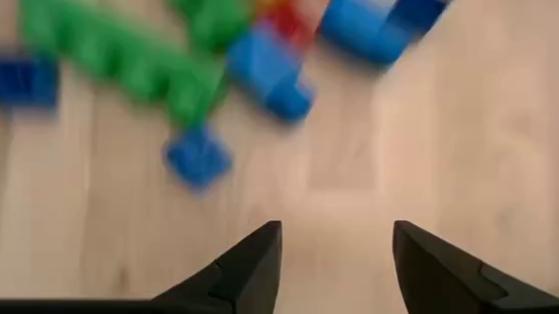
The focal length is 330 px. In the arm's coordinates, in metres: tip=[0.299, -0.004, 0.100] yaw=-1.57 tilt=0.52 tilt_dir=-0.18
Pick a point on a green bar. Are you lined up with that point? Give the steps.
Green bar: pixel (123, 59)
Spot straight below the gripper: (304, 228)
Gap right in the picture ~ -0.114 m
Gap up in the picture ~ 0.101 m
Picture right, in the arm's axes = (cos(yaw), sin(yaw)) = (cos(-1.57), sin(-1.57)) = (0.001, -1.000)
Picture up, in the arm's axes = (-sin(yaw), cos(yaw)) = (1.000, 0.001)
Move = gap right * picture right + gap up * picture up = -0.114 * (0.001, -1.000) + 0.101 * (1.000, 0.001) = (0.101, 0.114) m
Target = tip + move = (0.299, -0.004) + (0.101, 0.114) = (0.400, 0.110) m
Length of the move = sqrt(0.101**2 + 0.114**2) = 0.152 m
Lined up (within 0.02 m)? 0.152 >= 0.02, so no
